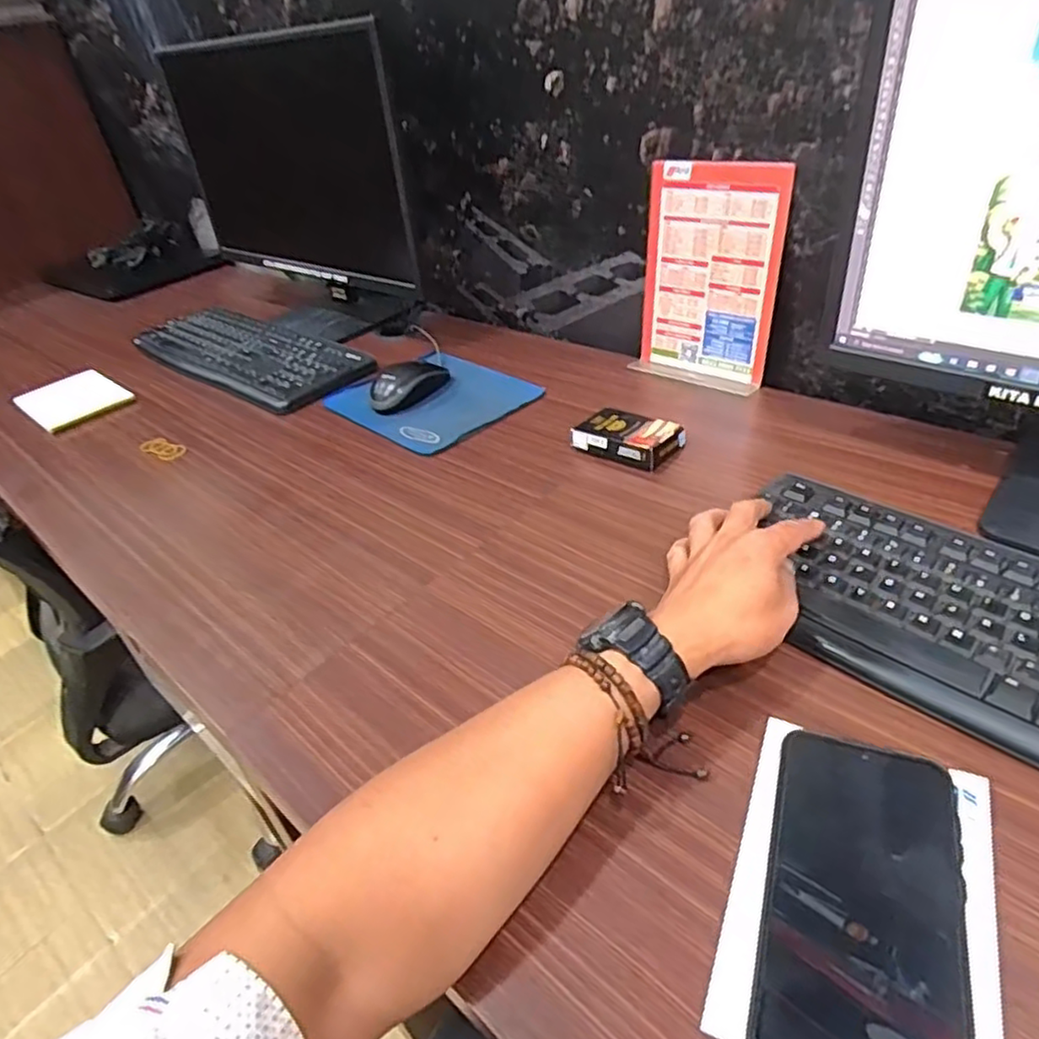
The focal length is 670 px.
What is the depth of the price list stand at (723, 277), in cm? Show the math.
Opposite edges: (723, 161), (702, 386)
True span ~ 23.6 cm
Span in pixels = sqrt((723 - 702)**2 + (386 - 161)**2) = 226 px
Depth = focal length * true span / span in pixels = 670 * 23.6 / 226 = 70.0 cm
